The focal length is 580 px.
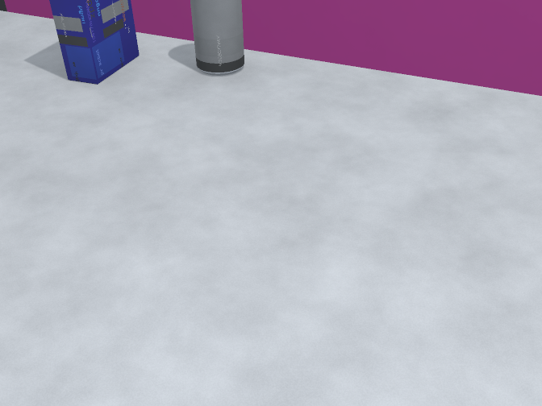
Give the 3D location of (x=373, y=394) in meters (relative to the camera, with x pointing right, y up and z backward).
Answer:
(0.052, -0.098, -0.297)

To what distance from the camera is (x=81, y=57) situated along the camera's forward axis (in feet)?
1.983

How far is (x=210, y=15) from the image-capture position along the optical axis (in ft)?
1.934

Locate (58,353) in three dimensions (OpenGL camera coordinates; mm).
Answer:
(-118, -83, -323)

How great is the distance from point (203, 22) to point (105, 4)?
0.345 ft

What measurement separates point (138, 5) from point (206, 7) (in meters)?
0.641

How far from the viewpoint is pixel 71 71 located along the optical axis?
62.0 centimetres

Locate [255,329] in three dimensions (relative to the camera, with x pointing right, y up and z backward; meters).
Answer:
(-0.009, -0.073, -0.334)

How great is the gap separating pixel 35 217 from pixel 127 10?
30.9 centimetres

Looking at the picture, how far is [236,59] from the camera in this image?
2.050 ft

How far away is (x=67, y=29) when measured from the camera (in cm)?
59.1

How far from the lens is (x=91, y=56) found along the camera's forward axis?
60.0 cm

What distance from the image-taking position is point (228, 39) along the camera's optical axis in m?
0.607

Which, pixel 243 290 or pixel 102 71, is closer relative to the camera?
pixel 243 290

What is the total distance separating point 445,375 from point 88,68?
0.475 m

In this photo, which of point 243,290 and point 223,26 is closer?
point 243,290

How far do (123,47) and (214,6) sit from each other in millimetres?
128

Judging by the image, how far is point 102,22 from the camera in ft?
1.983

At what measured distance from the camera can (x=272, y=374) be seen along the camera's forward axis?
0.308 meters

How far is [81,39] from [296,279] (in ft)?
1.228
